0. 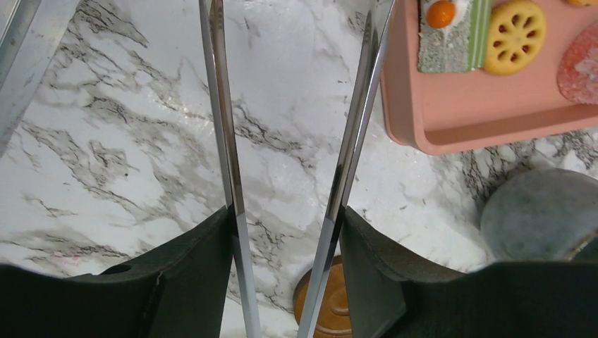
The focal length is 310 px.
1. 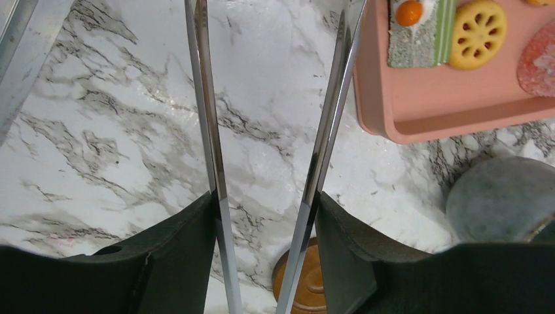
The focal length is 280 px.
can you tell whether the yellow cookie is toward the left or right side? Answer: right
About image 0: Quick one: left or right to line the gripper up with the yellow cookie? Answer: right
